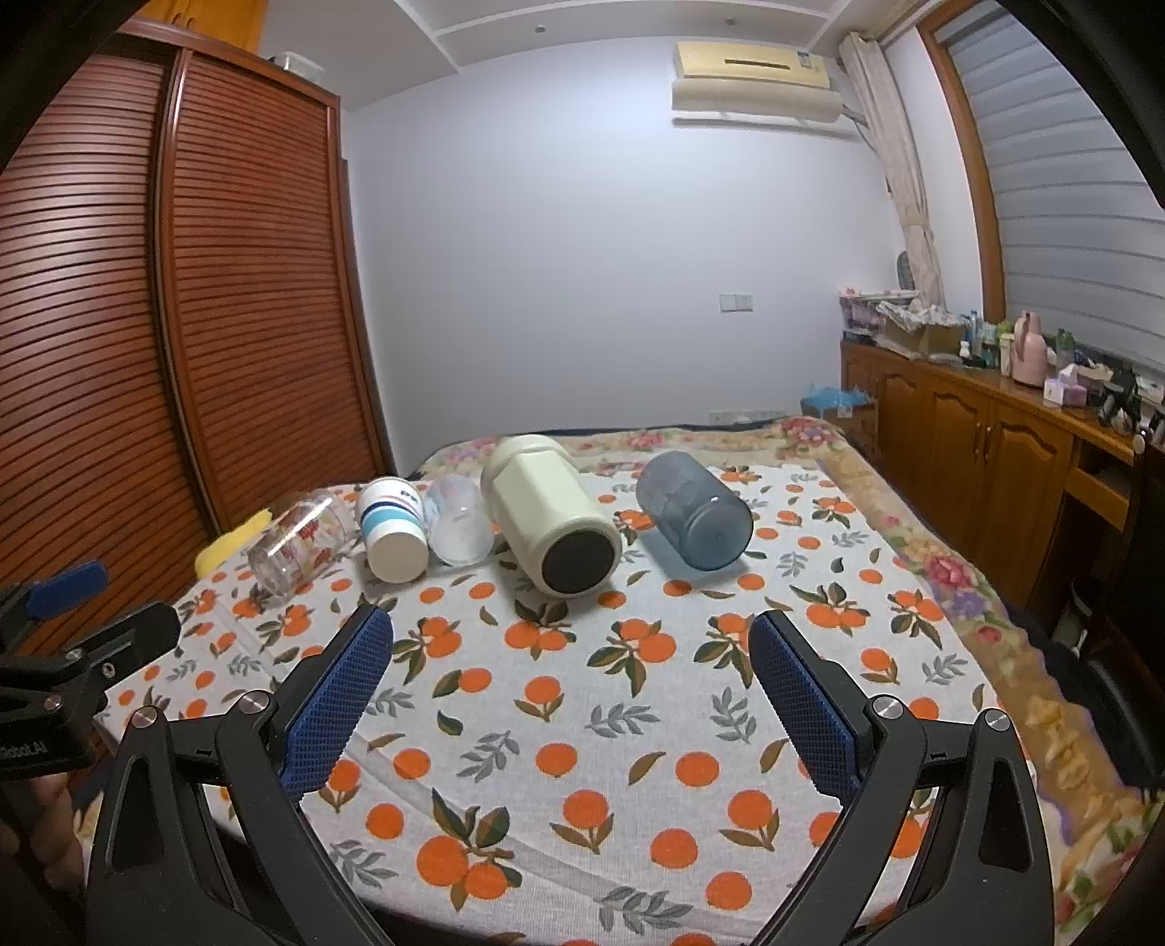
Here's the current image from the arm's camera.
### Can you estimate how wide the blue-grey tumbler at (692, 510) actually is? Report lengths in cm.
Approximately 6.3 cm.

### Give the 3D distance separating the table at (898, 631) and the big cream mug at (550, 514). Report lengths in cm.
roughly 25.2 cm

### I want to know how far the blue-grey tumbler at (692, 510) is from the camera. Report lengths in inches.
Close to 12.4 in.

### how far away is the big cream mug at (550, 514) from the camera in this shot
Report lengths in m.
Close to 0.298 m.

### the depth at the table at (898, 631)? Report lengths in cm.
22.4 cm.

